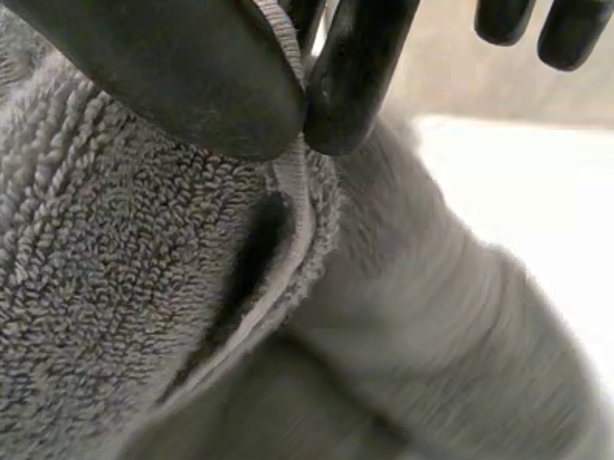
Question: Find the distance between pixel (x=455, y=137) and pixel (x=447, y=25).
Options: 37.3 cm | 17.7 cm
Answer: 17.7 cm

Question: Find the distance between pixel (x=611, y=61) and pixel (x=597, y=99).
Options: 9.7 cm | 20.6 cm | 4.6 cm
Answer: 4.6 cm

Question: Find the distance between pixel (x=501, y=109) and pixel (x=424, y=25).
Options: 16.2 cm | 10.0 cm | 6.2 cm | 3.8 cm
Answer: 16.2 cm

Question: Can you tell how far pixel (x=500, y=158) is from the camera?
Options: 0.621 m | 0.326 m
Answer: 0.621 m

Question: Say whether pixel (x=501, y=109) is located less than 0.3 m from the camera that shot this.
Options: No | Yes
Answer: No

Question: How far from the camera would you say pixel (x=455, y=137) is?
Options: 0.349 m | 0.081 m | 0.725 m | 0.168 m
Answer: 0.725 m

